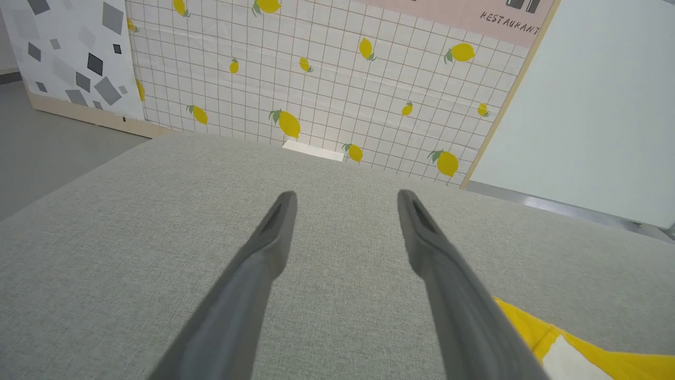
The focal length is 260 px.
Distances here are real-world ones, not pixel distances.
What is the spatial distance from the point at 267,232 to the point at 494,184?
130.5 centimetres

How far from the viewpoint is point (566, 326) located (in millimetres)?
230

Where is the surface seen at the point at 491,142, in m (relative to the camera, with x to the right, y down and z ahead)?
(0.642, -0.161, 1.061)

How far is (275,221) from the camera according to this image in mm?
94

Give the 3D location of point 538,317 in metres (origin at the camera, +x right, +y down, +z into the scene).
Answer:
(0.190, 0.128, 0.234)

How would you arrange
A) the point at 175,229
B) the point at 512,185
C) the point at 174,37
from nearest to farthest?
the point at 175,229
the point at 174,37
the point at 512,185

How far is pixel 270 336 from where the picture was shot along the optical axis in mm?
185

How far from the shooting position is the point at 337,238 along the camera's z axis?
0.903 ft

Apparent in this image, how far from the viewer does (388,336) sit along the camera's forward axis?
7.80 inches

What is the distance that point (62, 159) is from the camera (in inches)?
34.06

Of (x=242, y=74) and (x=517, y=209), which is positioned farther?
(x=242, y=74)

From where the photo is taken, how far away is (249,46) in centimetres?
81.8

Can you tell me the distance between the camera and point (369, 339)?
0.637 feet

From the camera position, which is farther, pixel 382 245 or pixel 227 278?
pixel 382 245

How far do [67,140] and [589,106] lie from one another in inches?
79.67

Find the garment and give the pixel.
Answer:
[579,349]

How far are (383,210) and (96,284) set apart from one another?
28.9 cm

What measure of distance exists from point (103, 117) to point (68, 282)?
118.3cm
